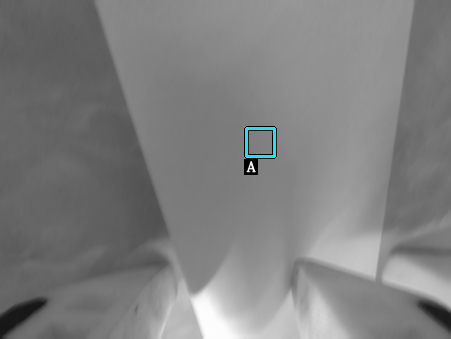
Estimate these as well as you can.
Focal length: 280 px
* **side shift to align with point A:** Right 9 mm.
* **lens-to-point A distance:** 85 mm.
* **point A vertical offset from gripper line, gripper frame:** Up 38 mm.
